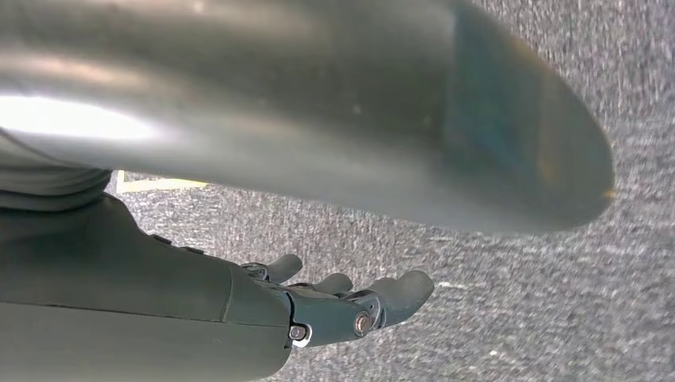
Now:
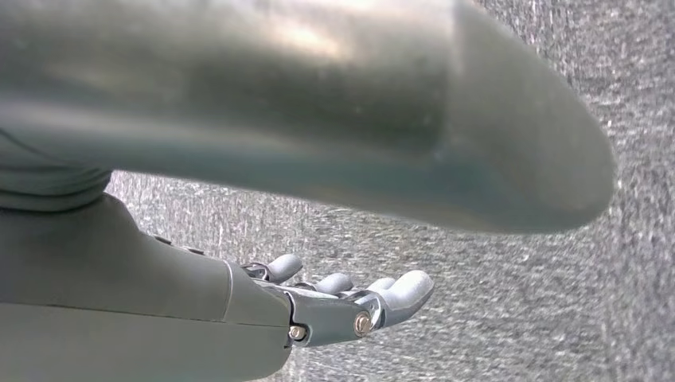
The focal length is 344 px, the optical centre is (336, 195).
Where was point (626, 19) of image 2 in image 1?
out of view
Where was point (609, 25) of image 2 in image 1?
out of view
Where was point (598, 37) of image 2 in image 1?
out of view
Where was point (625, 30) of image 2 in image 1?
out of view
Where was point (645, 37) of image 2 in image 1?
out of view
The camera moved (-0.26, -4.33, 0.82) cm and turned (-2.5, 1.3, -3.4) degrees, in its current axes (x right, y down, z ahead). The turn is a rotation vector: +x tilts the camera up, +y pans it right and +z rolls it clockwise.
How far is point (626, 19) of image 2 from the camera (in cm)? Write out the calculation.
Match in image 1: out of view, so can't triangulate
Depth by eye: about 26.5 cm
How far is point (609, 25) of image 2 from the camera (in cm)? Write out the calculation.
Match in image 1: out of view, so can't triangulate
Depth by eye: about 26.8 cm
